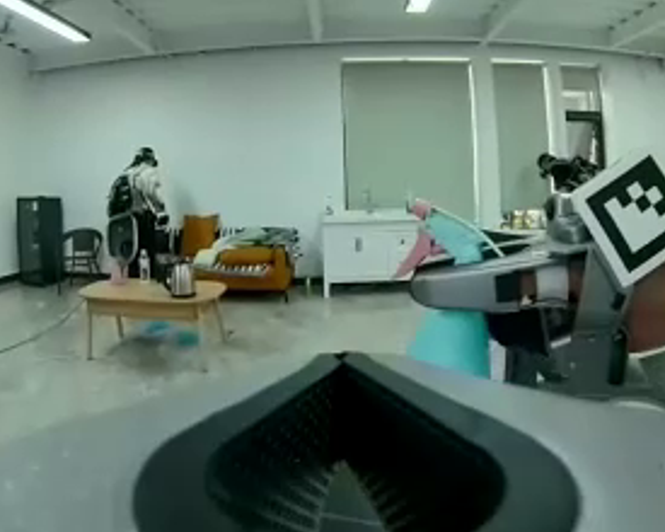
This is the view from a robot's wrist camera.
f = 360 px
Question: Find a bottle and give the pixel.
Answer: column 458, row 337

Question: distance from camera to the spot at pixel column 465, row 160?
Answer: around 4.07 meters

